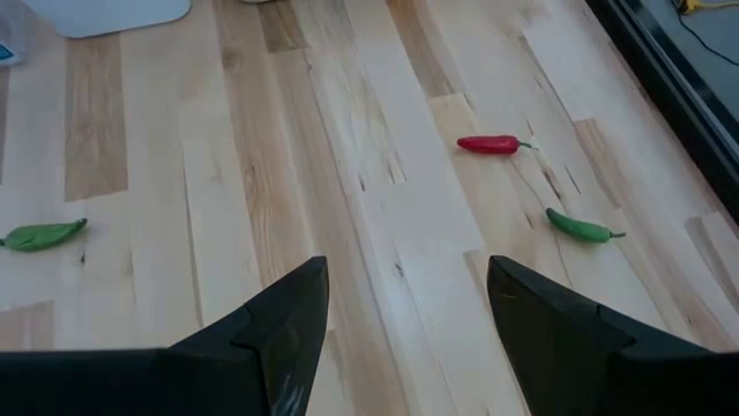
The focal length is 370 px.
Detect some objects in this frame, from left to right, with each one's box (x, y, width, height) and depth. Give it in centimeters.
green chili pepper: [0, 218, 87, 34], 26.3 cm
red chili pepper: [457, 135, 75, 20], 32.3 cm
green chili pepper: [546, 208, 80, 35], 29.7 cm

